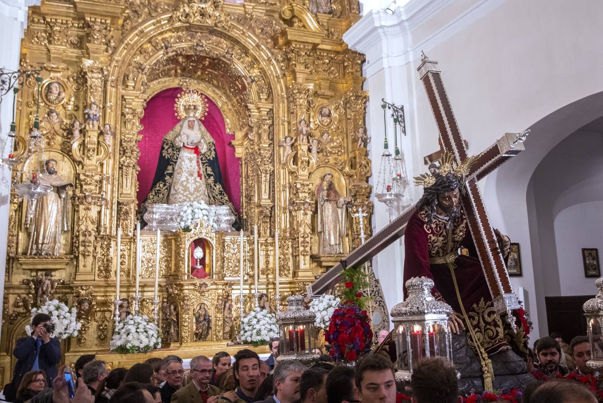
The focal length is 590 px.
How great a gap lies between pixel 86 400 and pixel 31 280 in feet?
23.1

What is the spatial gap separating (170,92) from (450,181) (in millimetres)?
10045

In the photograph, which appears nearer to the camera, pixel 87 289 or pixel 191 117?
pixel 87 289

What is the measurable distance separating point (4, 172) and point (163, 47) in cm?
436

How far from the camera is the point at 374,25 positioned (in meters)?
11.1

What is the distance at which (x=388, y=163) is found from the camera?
11.2 metres

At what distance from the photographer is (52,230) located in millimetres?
10359

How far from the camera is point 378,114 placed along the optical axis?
11.6 meters

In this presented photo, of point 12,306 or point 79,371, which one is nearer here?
point 79,371

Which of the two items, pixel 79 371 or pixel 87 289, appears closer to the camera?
pixel 79 371

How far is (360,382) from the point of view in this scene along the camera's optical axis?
9.96ft

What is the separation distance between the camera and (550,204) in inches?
445

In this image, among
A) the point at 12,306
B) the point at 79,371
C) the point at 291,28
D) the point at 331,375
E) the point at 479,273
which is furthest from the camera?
the point at 291,28

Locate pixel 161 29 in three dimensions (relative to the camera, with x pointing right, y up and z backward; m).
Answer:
(-2.82, 3.45, -11.97)

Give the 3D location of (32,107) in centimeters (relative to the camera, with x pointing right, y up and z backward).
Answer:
(-489, 171, -1084)

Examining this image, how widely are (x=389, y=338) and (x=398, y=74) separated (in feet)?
25.4

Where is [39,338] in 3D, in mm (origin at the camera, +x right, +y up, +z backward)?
(-2852, -1492, -6477)

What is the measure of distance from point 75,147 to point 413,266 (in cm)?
837

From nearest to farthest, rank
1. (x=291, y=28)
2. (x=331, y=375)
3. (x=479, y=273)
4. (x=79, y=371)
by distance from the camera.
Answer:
(x=331, y=375), (x=479, y=273), (x=79, y=371), (x=291, y=28)

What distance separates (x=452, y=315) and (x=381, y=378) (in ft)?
3.32

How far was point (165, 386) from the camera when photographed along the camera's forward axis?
536 cm

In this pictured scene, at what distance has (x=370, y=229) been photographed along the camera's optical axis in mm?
12469

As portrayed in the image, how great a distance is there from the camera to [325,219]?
12250 mm
